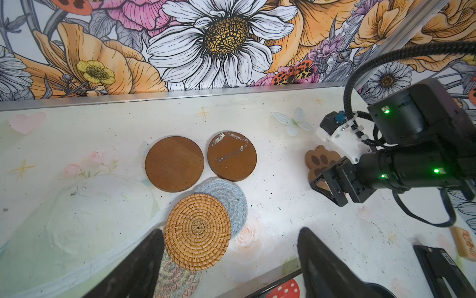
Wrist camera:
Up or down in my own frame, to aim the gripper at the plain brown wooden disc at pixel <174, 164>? down
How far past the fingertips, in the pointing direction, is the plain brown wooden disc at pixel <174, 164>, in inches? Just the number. 8.5
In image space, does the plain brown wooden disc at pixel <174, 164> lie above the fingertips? Yes
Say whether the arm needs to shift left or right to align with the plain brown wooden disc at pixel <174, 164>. left
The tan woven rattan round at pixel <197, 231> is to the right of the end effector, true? No
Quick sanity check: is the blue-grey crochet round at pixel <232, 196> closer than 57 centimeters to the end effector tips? Yes
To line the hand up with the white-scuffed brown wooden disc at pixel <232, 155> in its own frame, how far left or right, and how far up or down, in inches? right 0.2, then down 3.8
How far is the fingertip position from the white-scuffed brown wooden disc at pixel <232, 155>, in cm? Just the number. 27.0
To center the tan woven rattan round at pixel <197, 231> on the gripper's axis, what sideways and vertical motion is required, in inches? left 2.1, then down 6.2
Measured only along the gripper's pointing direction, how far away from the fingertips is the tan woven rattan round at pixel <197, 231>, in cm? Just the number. 12.5
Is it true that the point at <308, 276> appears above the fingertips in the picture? No
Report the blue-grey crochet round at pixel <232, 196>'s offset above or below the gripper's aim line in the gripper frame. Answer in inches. down 5.6
